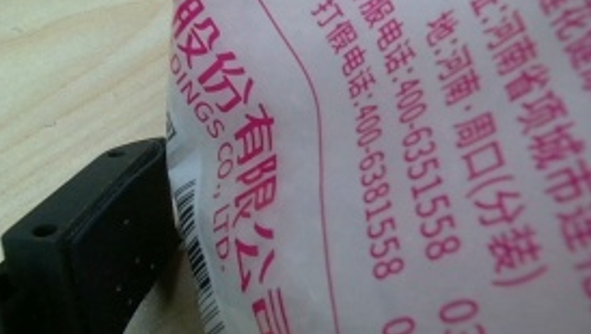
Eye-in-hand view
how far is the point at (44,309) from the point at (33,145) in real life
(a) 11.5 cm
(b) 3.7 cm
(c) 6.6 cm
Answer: c
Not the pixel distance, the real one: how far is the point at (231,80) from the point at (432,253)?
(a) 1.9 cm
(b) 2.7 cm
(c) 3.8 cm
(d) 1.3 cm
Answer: c
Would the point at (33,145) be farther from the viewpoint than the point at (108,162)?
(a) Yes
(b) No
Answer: a
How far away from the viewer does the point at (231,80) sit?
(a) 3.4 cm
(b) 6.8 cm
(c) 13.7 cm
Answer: b
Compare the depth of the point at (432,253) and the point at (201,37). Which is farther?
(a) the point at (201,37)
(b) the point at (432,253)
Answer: a
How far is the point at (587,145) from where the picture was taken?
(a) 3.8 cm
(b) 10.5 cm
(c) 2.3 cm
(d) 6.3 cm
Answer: a
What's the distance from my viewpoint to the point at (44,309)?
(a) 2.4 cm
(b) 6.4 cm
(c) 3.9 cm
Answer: b
